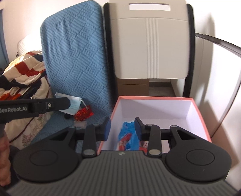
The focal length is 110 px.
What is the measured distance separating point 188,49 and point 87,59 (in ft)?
1.238

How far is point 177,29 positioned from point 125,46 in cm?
19.4

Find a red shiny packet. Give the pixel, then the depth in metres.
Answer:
(83,113), 0.491 metres

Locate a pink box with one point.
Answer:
[200,119]

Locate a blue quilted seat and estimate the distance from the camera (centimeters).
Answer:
(75, 49), 39.4 centimeters

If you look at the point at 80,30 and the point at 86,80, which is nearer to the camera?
the point at 80,30

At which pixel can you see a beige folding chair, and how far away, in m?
[150, 45], 0.344 m

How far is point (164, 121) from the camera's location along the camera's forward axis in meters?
0.439

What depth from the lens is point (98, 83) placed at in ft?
1.447

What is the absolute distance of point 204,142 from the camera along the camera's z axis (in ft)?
0.182

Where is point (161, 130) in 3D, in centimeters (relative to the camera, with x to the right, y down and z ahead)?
(3.3, 3.1, 8.6)

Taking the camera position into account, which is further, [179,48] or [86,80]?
[86,80]

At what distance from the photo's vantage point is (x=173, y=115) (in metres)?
0.433

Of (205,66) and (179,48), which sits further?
(205,66)

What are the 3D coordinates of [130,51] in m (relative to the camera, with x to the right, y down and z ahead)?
(0.027, -0.147, 0.366)

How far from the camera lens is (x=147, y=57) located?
365 millimetres

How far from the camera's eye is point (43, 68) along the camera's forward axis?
2.042ft

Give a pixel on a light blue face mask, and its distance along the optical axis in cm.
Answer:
(74,106), 52.4 cm

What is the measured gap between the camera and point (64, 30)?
36.1cm

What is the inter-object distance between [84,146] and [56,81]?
528 millimetres

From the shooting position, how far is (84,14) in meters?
0.323

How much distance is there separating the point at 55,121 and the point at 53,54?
34.2 centimetres
